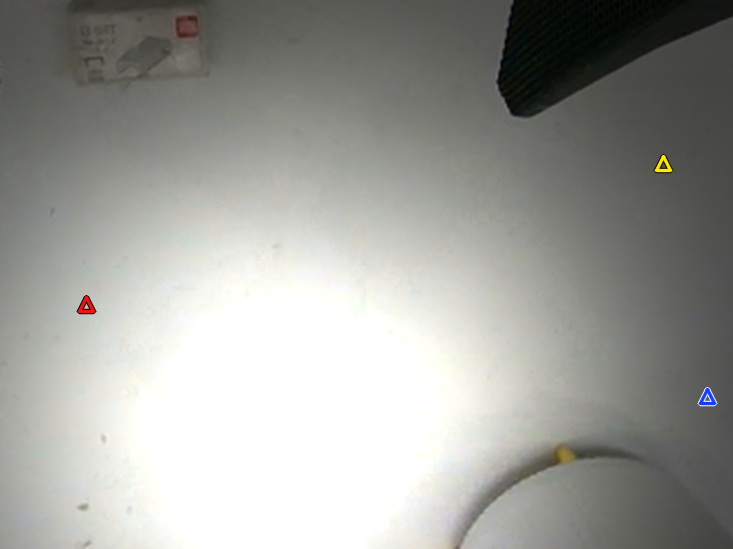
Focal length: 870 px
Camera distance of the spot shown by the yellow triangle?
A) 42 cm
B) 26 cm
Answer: A
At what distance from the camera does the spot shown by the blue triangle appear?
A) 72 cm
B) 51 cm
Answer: B
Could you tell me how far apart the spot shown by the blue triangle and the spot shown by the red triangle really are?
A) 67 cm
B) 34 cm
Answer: B
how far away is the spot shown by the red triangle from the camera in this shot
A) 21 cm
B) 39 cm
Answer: B
